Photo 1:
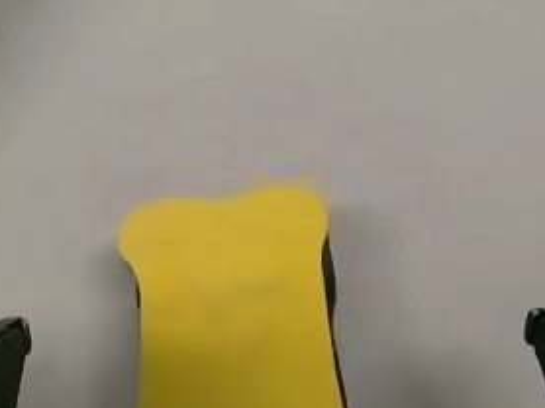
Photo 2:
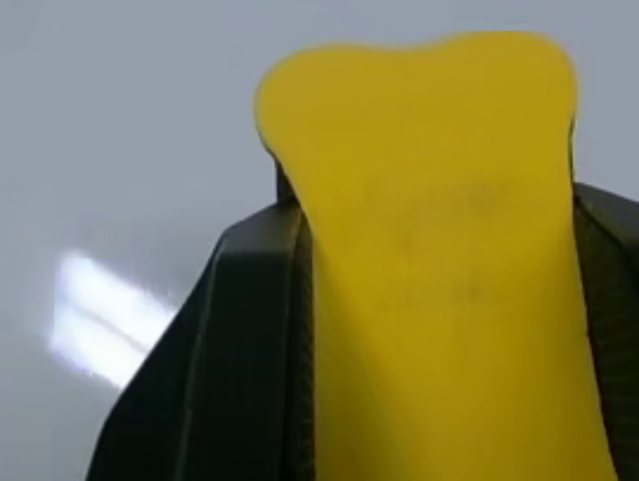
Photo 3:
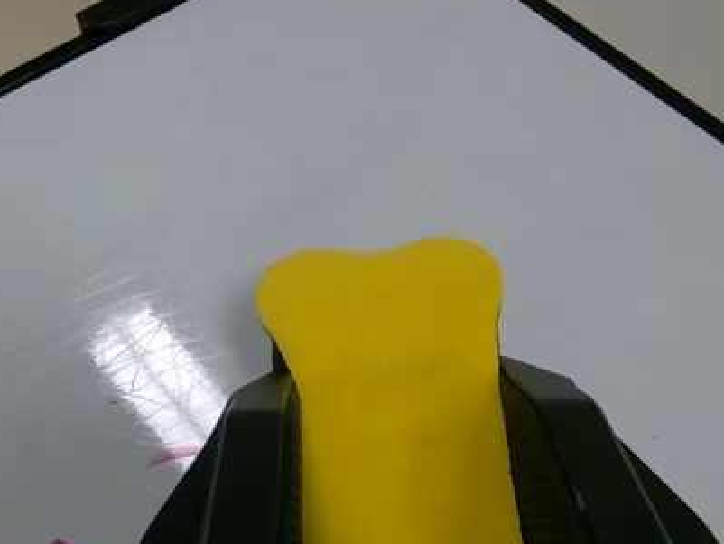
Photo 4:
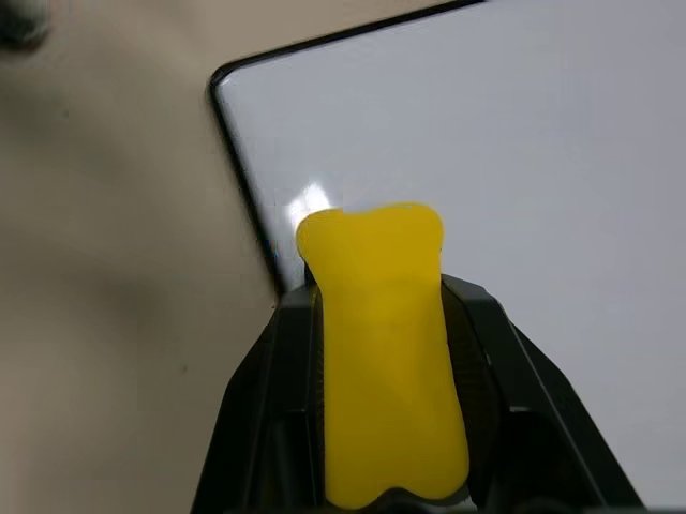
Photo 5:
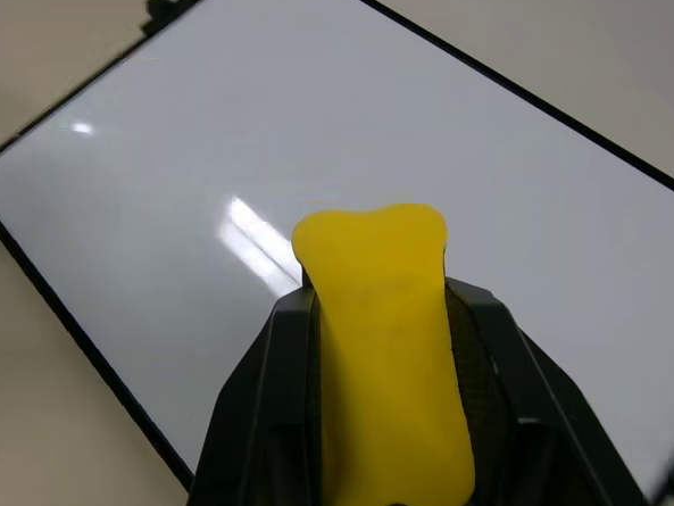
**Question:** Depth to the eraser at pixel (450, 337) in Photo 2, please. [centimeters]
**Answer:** Approximately 9.0 cm.

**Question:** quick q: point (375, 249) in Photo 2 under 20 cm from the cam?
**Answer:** yep

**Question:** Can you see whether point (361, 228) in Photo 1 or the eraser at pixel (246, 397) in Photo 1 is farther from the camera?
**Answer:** Point (361, 228) in Photo 1 is more distant.

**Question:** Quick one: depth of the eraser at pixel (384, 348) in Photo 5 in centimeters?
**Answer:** About 8.5 cm.

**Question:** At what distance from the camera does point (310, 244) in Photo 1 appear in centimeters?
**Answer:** Depth: 12.8 cm.

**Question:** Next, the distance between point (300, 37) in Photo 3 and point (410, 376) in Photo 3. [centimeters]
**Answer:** ~9.3 cm

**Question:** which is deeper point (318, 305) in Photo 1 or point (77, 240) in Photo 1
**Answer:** I'd go with point (77, 240) in Photo 1.

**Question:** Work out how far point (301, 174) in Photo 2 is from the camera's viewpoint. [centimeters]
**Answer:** 9.8 cm from the camera.

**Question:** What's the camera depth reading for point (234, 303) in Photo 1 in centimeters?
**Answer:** That's 12.1 cm.

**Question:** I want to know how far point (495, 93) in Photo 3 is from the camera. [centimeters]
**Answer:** Depth: 15.1 cm.

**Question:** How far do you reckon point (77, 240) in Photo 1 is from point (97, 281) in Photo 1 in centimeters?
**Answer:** Straight line: 1.1 cm.

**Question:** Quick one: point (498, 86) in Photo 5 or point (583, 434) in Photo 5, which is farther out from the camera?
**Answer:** It would be point (498, 86) in Photo 5.

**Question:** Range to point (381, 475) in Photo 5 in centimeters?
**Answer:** Roughly 7.6 cm.

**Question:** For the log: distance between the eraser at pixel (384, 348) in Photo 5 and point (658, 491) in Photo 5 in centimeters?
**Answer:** Looks like 11.4 cm.

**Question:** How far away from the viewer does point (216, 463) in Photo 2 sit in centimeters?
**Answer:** Roughly 6.5 cm from the viewpoint.

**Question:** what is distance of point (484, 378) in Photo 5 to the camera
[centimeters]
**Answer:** Depth: 7.0 cm.

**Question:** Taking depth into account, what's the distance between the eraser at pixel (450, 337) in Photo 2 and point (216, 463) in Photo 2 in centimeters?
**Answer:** Estimated: 3.3 cm.

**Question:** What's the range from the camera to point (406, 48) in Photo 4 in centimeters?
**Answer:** 13.6 cm, roughly.

